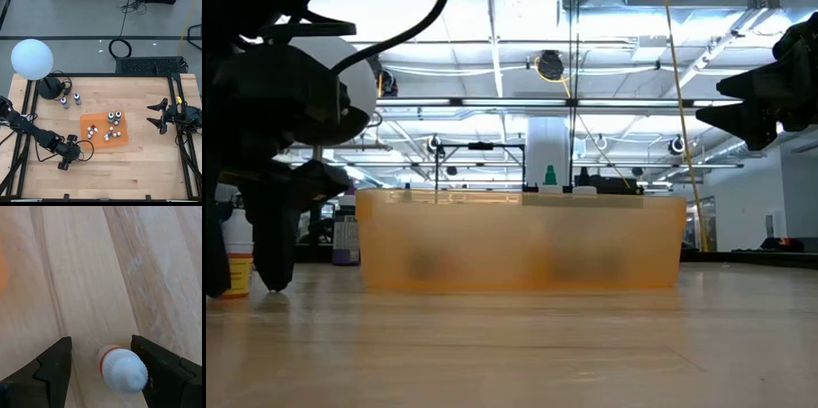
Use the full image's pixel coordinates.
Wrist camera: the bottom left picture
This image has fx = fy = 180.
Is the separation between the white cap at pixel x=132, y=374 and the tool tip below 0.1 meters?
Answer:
Yes.
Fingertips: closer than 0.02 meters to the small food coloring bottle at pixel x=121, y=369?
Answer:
No.
